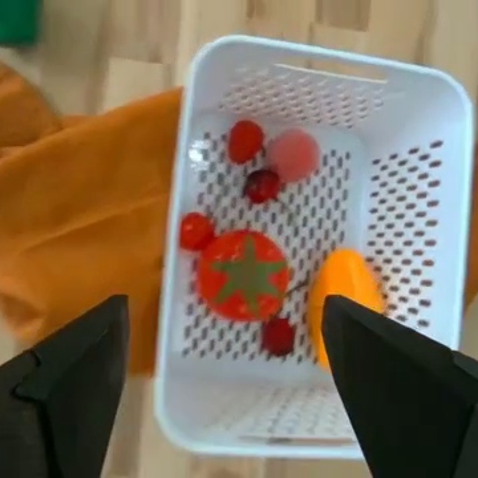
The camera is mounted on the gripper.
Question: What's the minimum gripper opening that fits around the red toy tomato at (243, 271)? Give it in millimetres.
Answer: I'd put it at 51 mm.

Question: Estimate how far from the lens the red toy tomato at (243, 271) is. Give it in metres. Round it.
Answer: Looks like 0.24 m.

